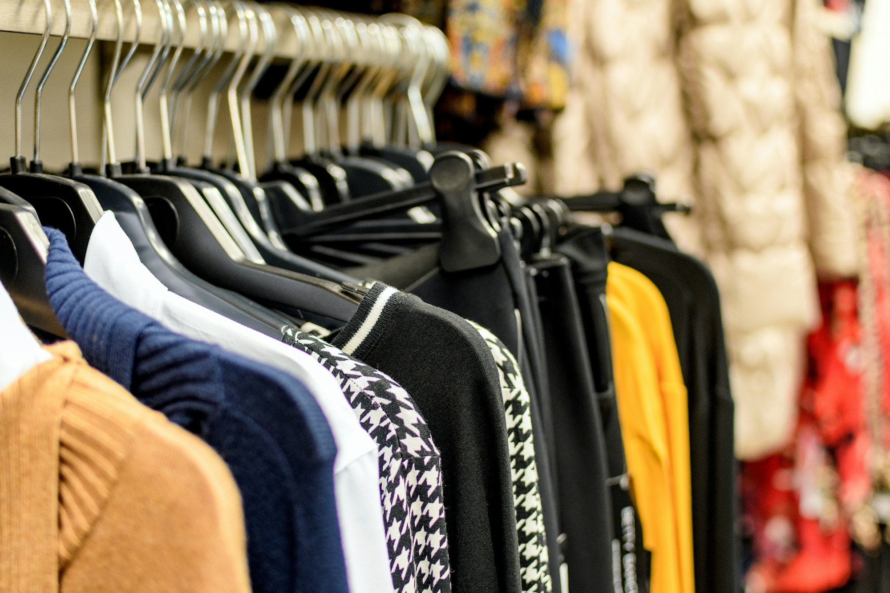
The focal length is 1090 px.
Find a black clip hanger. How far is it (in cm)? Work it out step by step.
Location: (395, 201)
Opposite edges: (281, 231), (523, 169)
Size in the image = √((523 − 281)² + (231 − 169)²) = 250 px
Real size ≈ 24.4 cm
Distance = focal length × real size ÷ size in the image = 1090 × 24.4 ÷ 250 = 106.4 cm
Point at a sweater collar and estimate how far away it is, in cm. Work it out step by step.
Location: (91, 314)
Opposite edges: (43, 229), (131, 382)
Size in the image = √((131 − 43)² + (382 − 229)²) = 177 px
Real size ≈ 11.8 cm
Distance = focal length × real size ÷ size in the image = 1090 × 11.8 ÷ 177 = 72.7 cm
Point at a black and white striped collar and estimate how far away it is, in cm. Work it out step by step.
Location: (369, 320)
Opposite edges: (345, 352), (392, 288)
Size in the image = √((392 − 345)² + (352 − 288)²) = 79 px
Real size ≈ 6.3 cm
Distance = focal length × real size ÷ size in the image = 1090 × 6.3 ÷ 79 = 86.9 cm
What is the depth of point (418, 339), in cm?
86.5
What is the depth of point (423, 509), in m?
0.815
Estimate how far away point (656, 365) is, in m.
1.346
